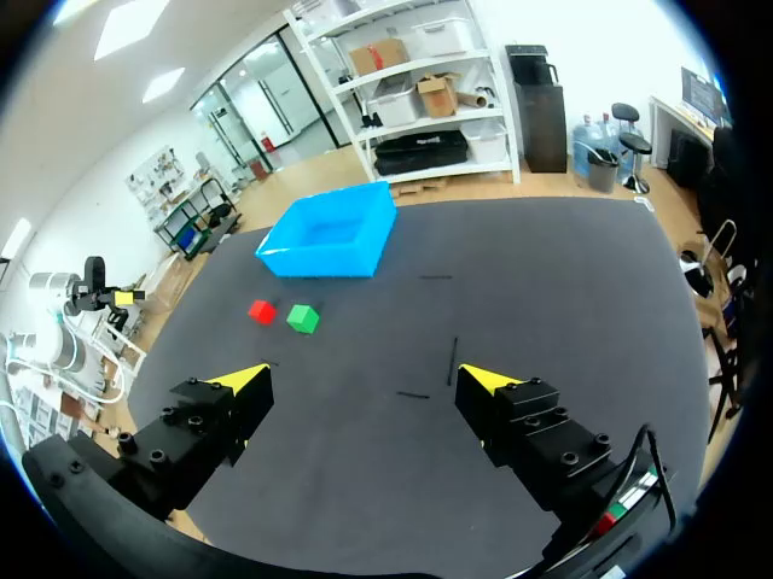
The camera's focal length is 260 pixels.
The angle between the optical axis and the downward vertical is 43°.
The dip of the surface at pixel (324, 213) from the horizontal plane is 85°.
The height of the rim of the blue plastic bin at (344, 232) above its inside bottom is 7.2 centimeters.
